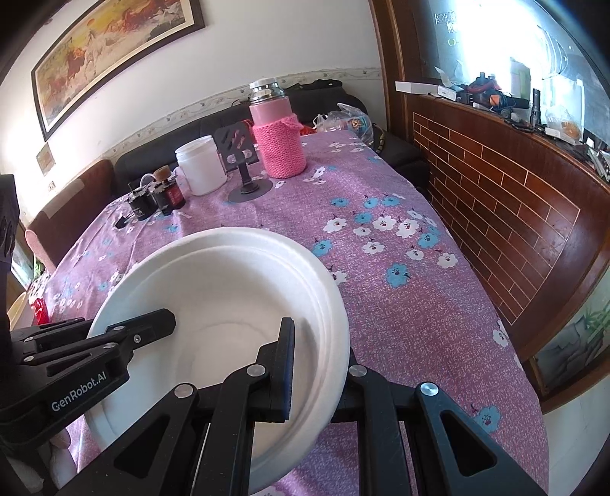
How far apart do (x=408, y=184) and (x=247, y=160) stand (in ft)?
0.883

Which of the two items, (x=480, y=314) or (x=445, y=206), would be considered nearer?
(x=480, y=314)

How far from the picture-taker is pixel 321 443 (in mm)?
122

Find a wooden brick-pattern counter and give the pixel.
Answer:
(507, 214)

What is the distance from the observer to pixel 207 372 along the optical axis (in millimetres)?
134

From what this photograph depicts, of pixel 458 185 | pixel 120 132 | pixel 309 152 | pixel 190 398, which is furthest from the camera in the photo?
pixel 120 132

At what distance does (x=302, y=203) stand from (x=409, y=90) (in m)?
1.021

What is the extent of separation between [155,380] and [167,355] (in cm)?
2.1

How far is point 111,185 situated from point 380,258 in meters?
2.087

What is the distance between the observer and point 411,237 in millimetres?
224

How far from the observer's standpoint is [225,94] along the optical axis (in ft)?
4.185

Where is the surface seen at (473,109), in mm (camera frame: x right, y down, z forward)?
(583, -522, 498)

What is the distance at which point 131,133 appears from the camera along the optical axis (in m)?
1.292

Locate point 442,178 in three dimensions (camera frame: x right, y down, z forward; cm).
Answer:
(63.2, -37.8, 85.8)

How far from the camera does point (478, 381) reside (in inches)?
4.48

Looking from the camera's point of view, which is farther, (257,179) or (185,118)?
(185,118)

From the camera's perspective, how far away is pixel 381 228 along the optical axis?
0.822ft

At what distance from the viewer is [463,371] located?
0.125 meters
